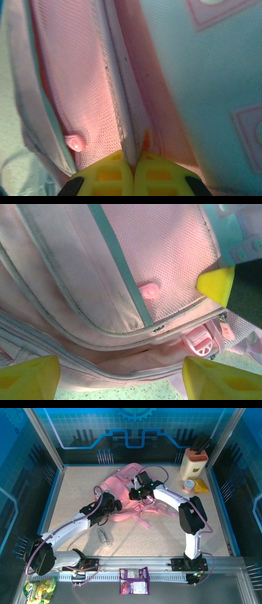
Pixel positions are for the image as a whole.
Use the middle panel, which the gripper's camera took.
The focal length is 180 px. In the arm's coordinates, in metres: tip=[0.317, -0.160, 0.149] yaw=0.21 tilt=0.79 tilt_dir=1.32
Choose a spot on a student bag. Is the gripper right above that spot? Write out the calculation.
Student bag: pixel (162, 247)
Going straight down, the gripper lands at: (86, 354)
Error right in the image ≈ 0.053 m
Error up in the image ≈ 0.095 m
Image right, in the arm's axes = (cos(yaw), sin(yaw)) = (cos(0.21), sin(0.21)) = (0.978, 0.208)
Image up, in the arm's axes = (-sin(yaw), cos(yaw)) = (-0.208, 0.978)
Move = error right × image right + error up × image up = 0.053 × (0.978, 0.208) + 0.095 × (-0.208, 0.978) = (0.032, 0.104) m
Target = tip + move = (0.317, -0.160) + (0.032, 0.104) = (0.349, -0.056) m
Distance to move = √(0.032² + 0.104²) = 0.109 m
Lined up (within 0.02 m)? 0.109 ≥ 0.02, so no
